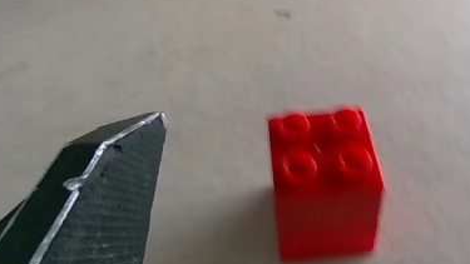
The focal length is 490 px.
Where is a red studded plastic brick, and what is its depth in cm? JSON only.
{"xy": [326, 172], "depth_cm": 13.7}
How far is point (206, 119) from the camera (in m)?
0.20
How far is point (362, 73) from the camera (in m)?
0.22
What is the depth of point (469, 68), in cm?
21.5
